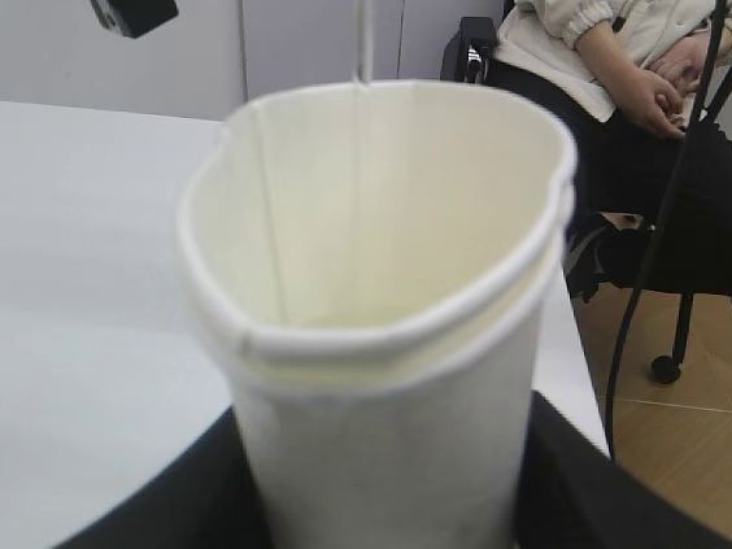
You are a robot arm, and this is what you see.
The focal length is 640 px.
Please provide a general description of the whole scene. White cups, apparently nested together, are in the foreground near dark gripper parts, with a plain white surface behind them. On the right, a person in a light top and black trousers is seated on a chair above a brown floor. A dark cable hangs in front of the person.
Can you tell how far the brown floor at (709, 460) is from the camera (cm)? Its depth is about 115 cm.
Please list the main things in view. Cups, white surface, seated person, chair, cable, floor
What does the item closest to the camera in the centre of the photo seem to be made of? Paper
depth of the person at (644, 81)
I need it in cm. The camera is 106 cm from the person at (644, 81).
